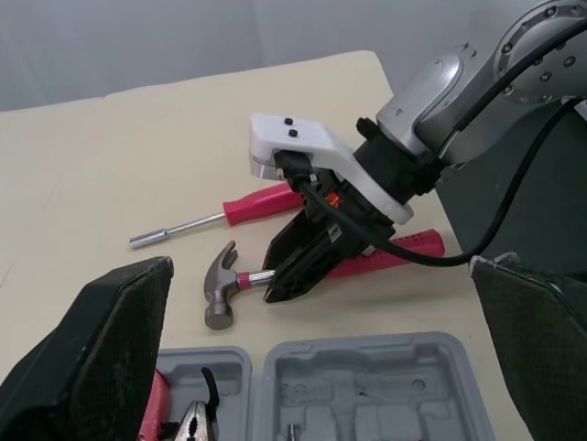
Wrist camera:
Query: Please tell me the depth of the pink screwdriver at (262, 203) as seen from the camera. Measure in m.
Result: Depth: 0.371 metres.
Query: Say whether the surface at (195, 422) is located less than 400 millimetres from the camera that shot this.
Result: Yes
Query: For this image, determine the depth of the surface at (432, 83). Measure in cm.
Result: Approximately 24.6 centimetres.
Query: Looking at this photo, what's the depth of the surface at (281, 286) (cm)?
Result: Depth: 29.5 centimetres.
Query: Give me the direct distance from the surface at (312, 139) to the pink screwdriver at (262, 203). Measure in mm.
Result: They're about 134 millimetres apart.
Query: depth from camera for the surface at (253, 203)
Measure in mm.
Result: The camera is 370 millimetres from the surface at (253, 203).
